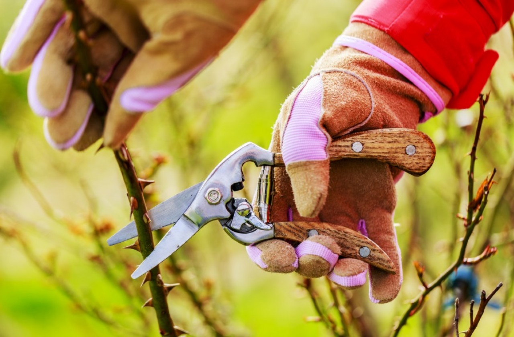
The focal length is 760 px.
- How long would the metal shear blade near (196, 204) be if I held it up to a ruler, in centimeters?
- close to 11.1 centimeters
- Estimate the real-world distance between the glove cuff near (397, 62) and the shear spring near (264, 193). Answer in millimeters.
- Somewhere around 115 millimeters.
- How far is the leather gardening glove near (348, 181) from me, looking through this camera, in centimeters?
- The depth is 46.8 centimeters.
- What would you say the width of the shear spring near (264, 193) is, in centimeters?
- About 0.9 centimeters across.
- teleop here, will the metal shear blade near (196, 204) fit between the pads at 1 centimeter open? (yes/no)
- no
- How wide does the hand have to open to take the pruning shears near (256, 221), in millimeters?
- Approximately 60 millimeters.
